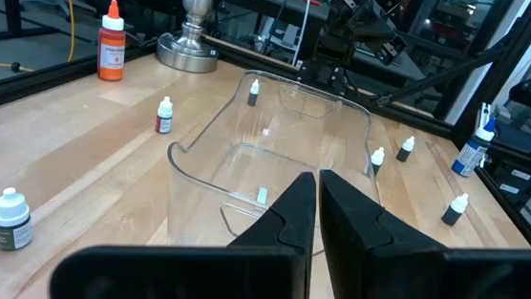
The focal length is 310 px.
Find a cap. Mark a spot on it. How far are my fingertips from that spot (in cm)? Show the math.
Where the fingertips would meet: at (319, 184), depth ≈ 11.0 cm
Cap: at (10, 211), depth ≈ 21.0 cm
Ahead = object depth - fingertip depth = 21.0 - 11.0 = 10.0 cm
Right of the fingertips ≈ -20.1 cm
Down from the fingertips ≈ 3.7 cm
Straight-line distance = √(ahead² + right² + down²) = √(10.0² + (-20.1)² + 3.7²) = 22.8 cm
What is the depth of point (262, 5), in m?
1.035
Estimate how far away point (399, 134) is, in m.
0.679
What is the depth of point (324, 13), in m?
0.968
